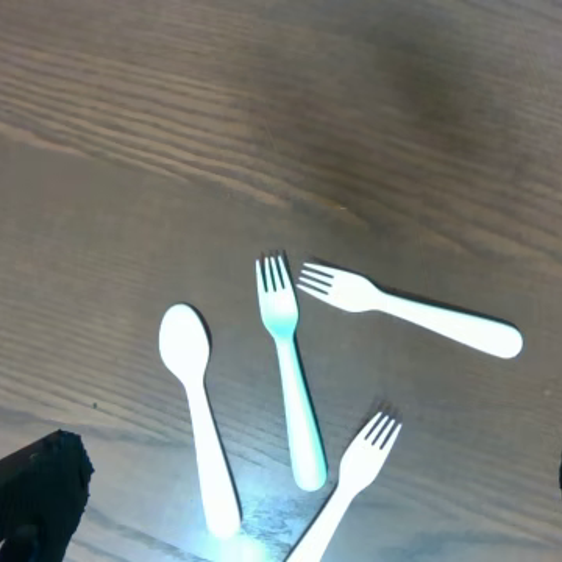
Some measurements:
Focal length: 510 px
- Distance the end effector must still advance to come level with the white fork @ <331, 283>?
- Approx. 253 mm
- Distance the end effector must still advance to come level with the handle @ <309, 469>?
- Approx. 180 mm
- Distance the end effector must still advance to come level with the spoon?
- Approx. 227 mm
